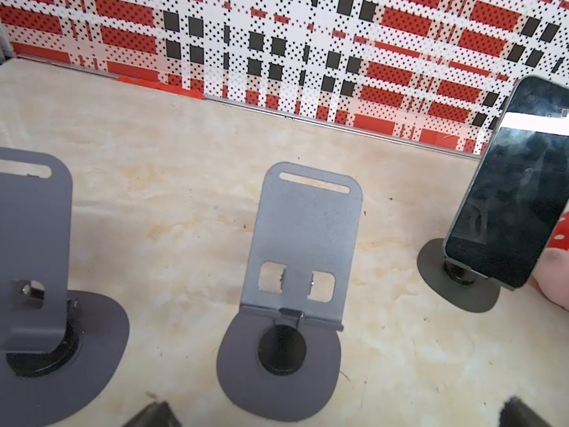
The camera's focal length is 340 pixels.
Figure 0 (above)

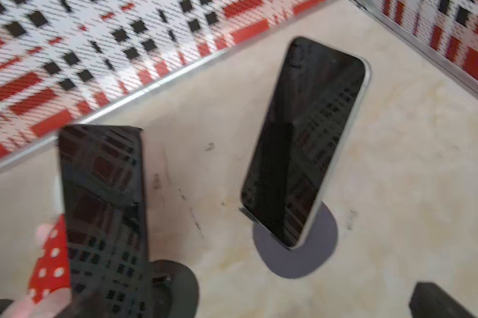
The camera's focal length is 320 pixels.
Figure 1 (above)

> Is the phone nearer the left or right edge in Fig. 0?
right
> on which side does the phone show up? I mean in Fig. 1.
right
